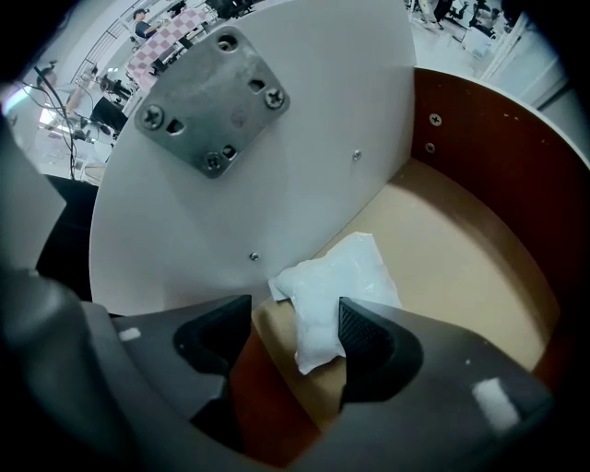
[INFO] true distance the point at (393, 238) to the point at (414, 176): 0.08 meters.
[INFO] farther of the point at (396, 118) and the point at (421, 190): The point at (421, 190).
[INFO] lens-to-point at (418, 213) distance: 0.11 meters.
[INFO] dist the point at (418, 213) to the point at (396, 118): 0.09 meters.
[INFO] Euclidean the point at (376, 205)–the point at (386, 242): 0.04 meters.
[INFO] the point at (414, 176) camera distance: 0.12 meters.
